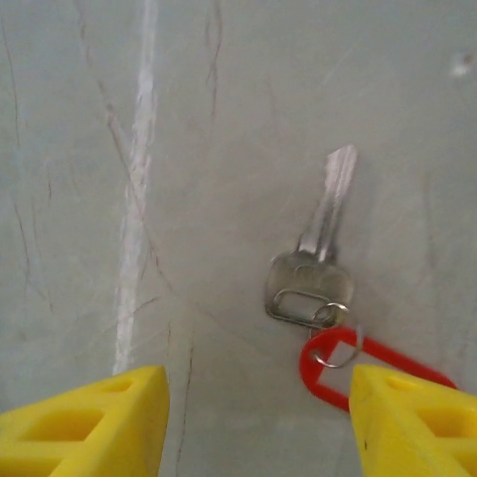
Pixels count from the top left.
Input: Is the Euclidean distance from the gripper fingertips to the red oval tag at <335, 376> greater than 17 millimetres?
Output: yes
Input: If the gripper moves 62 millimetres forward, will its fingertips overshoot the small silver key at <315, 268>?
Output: yes
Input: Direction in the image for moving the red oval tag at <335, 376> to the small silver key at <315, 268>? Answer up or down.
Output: up
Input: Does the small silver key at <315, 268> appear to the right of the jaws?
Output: yes
